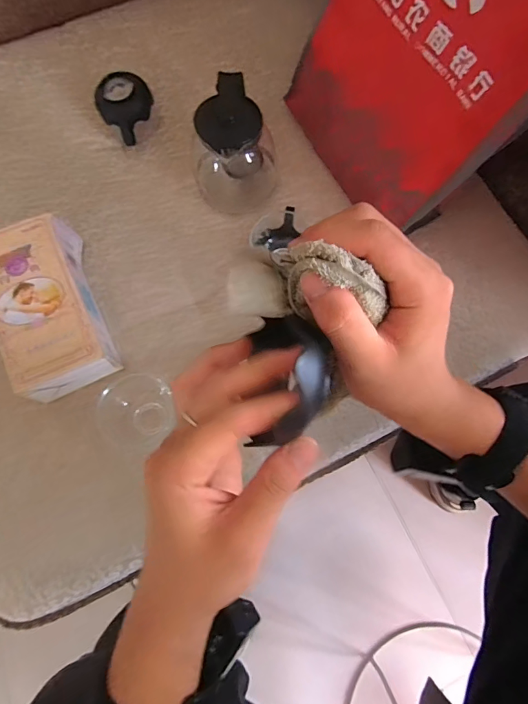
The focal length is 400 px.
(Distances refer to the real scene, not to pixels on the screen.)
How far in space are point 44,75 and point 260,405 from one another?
2.208 ft

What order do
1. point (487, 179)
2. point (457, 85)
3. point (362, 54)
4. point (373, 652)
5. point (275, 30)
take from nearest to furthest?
point (457, 85) < point (362, 54) < point (487, 179) < point (275, 30) < point (373, 652)

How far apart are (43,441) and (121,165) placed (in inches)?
15.00

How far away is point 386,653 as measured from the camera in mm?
729

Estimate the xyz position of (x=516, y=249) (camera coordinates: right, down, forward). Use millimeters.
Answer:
(339, -137, 512)

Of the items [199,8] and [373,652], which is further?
[373,652]

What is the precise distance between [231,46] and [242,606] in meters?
0.73

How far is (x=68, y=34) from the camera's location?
643 millimetres

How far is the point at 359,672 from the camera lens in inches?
28.91

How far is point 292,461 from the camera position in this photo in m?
0.21

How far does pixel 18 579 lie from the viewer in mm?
435

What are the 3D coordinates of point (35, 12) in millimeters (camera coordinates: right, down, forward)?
(-344, -516, 638)

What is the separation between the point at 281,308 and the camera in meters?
0.22

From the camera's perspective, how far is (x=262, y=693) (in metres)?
0.71

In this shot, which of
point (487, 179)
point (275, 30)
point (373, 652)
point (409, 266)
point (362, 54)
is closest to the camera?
point (409, 266)

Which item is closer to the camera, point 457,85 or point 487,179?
point 457,85

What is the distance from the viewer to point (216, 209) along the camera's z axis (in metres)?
0.55

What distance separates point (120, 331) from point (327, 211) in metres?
0.31

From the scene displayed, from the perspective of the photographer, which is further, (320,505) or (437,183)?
(320,505)

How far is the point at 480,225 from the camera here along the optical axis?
522 millimetres

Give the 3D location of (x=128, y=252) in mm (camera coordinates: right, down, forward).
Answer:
(-174, -129, 536)

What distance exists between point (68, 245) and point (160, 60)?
0.34 meters

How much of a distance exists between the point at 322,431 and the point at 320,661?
563mm
